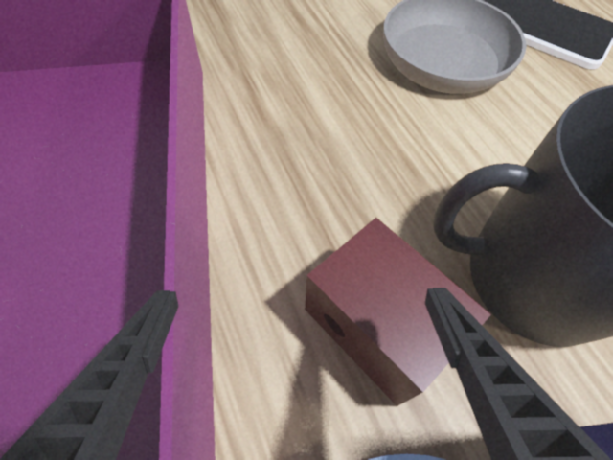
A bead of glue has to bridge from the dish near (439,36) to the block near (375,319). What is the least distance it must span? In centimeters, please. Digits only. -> 14.9
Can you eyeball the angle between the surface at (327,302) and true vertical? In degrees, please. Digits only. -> 1
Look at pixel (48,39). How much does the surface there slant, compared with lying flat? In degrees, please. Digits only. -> 90
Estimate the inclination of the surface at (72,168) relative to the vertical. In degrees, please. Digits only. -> 90
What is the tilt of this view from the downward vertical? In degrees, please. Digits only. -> 30
